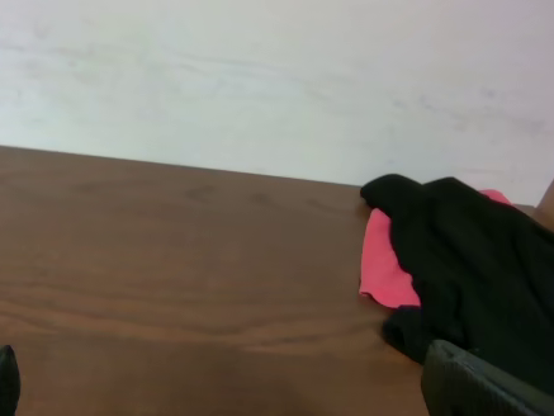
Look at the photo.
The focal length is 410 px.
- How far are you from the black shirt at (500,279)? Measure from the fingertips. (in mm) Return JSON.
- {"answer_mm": 442}
